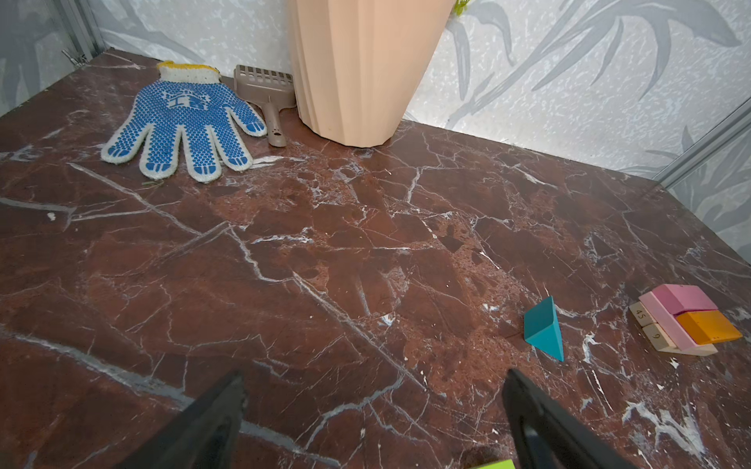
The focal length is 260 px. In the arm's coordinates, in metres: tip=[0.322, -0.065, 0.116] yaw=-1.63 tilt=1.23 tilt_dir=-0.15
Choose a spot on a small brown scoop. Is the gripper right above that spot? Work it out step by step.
Small brown scoop: pixel (264, 88)
Going straight down, the gripper lands at: (329, 436)
Offset right in the picture ≈ -0.137 m
Offset up in the picture ≈ 0.368 m
Picture right, in the arm's axes = (cos(yaw), sin(yaw)) = (cos(-1.63), sin(-1.63)) = (-0.059, -0.998)
Picture up, in the arm's axes = (-sin(yaw), cos(yaw)) = (0.998, -0.059)
Move = offset right × picture right + offset up × picture up = -0.137 × (-0.059, -0.998) + 0.368 × (0.998, -0.059) = (0.375, 0.115) m
Target = tip + move = (0.322, -0.065) + (0.375, 0.115) = (0.697, 0.050) m
Distance to move = √(0.375² + 0.115²) = 0.392 m
Lined up (within 0.02 m)? 0.392 ≥ 0.02, so no
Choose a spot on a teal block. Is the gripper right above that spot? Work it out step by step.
Teal block: pixel (541, 318)
Going straight down, the gripper lands at: (329, 436)
Offset right in the picture ≈ 0.186 m
Offset up in the picture ≈ 0.086 m
Picture right, in the arm's axes = (cos(yaw), sin(yaw)) = (cos(-1.63), sin(-1.63)) = (-0.059, -0.998)
Picture up, in the arm's axes = (-sin(yaw), cos(yaw)) = (0.998, -0.059)
Move = offset right × picture right + offset up × picture up = 0.186 × (-0.059, -0.998) + 0.086 × (0.998, -0.059) = (0.075, -0.191) m
Target = tip + move = (0.322, -0.065) + (0.075, -0.191) = (0.397, -0.256) m
Distance to move = √(0.075² + (-0.191)²) = 0.205 m
Lined up (within 0.02 m)? 0.205 ≥ 0.02, so no
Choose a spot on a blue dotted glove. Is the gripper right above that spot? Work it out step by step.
Blue dotted glove: pixel (186, 106)
Going straight down, the gripper lands at: (329, 436)
Offset right in the picture ≈ -0.211 m
Offset up in the picture ≈ 0.302 m
Picture right, in the arm's axes = (cos(yaw), sin(yaw)) = (cos(-1.63), sin(-1.63)) = (-0.059, -0.998)
Picture up, in the arm's axes = (-sin(yaw), cos(yaw)) = (0.998, -0.059)
Move = offset right × picture right + offset up × picture up = -0.211 × (-0.059, -0.998) + 0.302 × (0.998, -0.059) = (0.314, 0.193) m
Target = tip + move = (0.322, -0.065) + (0.314, 0.193) = (0.636, 0.128) m
Distance to move = √(0.314² + 0.193²) = 0.369 m
Lined up (within 0.02 m)? 0.369 ≥ 0.02, so no
